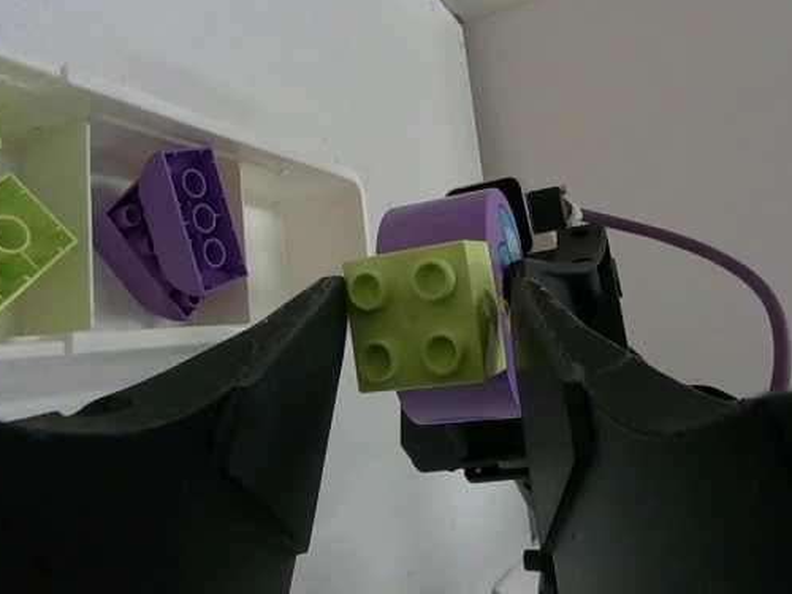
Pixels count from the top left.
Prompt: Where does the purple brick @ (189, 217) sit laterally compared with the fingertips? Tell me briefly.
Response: Best guess: 112 mm to the left.

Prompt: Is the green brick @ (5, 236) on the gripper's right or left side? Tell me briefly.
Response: Left, I think.

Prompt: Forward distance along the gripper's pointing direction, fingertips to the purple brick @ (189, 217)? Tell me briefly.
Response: About 89 mm, forward only.

